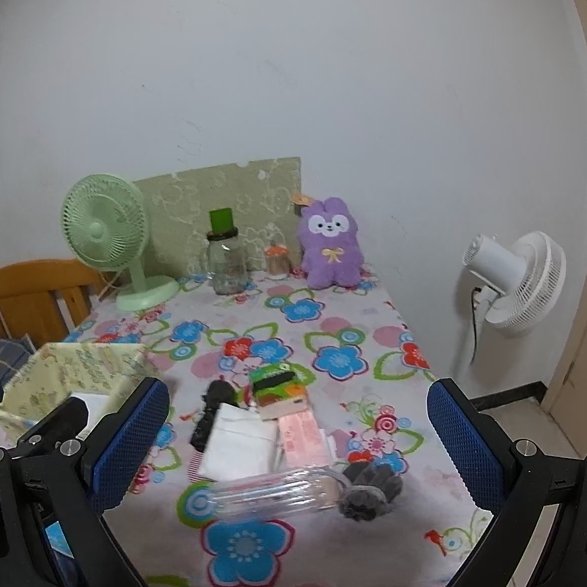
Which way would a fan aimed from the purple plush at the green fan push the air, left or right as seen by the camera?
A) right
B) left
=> B)
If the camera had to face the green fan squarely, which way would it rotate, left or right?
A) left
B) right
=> A)
